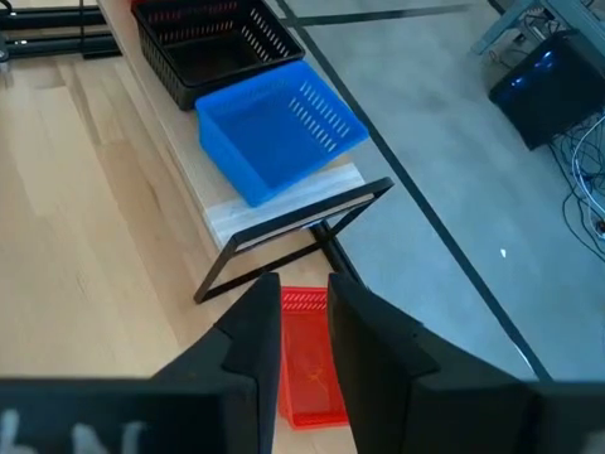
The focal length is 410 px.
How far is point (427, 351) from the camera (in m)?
0.065
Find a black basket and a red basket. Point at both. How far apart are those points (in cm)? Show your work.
Black basket: at (213, 42), depth ≈ 51.9 cm
Red basket: at (311, 402), depth ≈ 48.6 cm
Gap across the image ≈ 46.2 cm
Depth gap = 51.9 - 48.6 = 3.3 cm
Distance = √(gap across the image² + depth gap²) = √(46.2² + 3.3²) = 46.3 cm
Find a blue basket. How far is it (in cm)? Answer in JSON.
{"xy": [277, 125], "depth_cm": 45.4}
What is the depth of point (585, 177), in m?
2.501
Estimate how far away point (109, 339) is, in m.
0.450
